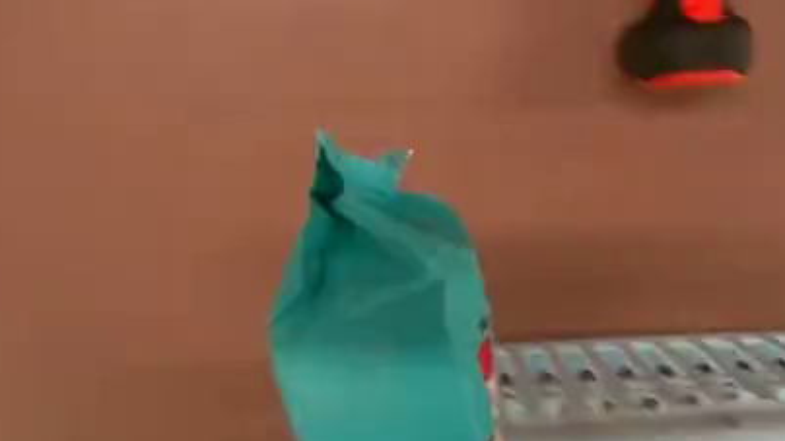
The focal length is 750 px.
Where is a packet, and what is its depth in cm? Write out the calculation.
Pixel: (379, 321)
Endpoints: (296, 431), (490, 418)
Size in the image = √((490 − 296)² + (431 − 418)²) = 194 px
Physical size ≈ 2.8 cm
Distance = focal length × physical size ÷ size in the image = 750 × 2.8 ÷ 194 = 10.8 cm
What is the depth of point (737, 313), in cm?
41.1
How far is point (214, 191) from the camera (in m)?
0.381
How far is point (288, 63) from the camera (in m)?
0.368
